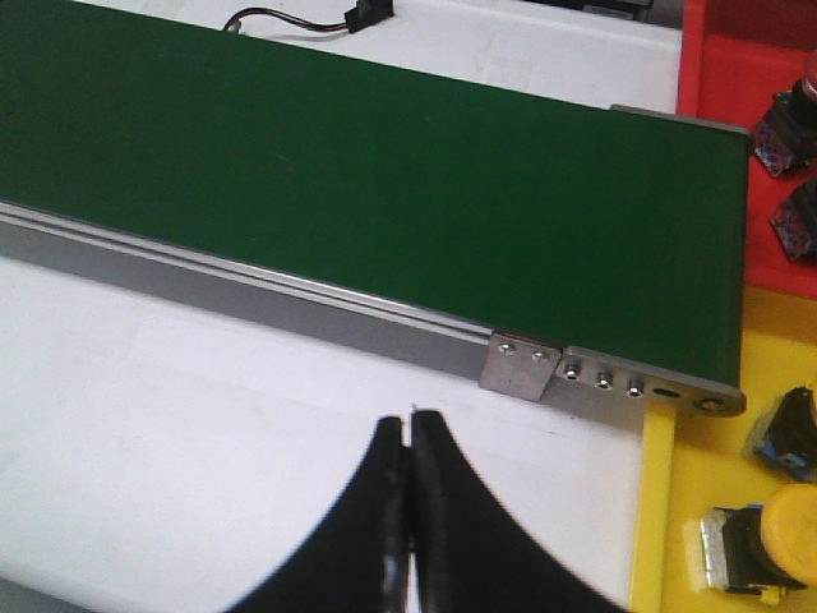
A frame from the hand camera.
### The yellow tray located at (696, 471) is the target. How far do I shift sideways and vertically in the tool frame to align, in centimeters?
To center the yellow tray located at (696, 471) on the tool axis, the gripper moves 14.6cm right and 13.1cm down.

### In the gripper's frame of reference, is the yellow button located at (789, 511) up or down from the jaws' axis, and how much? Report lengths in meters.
The gripper's vertical error to the yellow button located at (789, 511), expressed in its own frame, is 0.094m down.

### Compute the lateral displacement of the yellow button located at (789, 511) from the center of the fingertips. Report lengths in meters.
0.145m right to line up with the yellow button located at (789, 511).

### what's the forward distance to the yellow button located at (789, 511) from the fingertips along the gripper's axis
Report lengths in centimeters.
It's 10.2cm.

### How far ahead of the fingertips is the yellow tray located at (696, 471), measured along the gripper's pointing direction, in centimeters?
Approximately 17.7cm.

